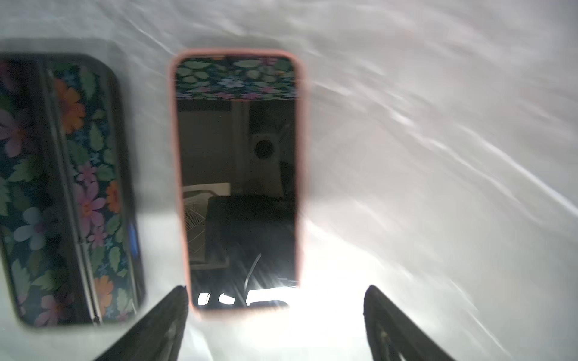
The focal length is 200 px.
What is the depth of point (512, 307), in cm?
16.2
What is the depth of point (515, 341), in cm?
16.7
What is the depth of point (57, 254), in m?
0.13
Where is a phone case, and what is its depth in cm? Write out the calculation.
Location: (67, 199)
Edge pixels: (49, 54), (79, 323)
Size in pixels = √((79 - 49)² + (323 - 54)²) = 271 px
Real size ≈ 15.6 cm
Depth = focal length × real size / size in pixels = 200 × 15.6 / 271 = 11.5 cm
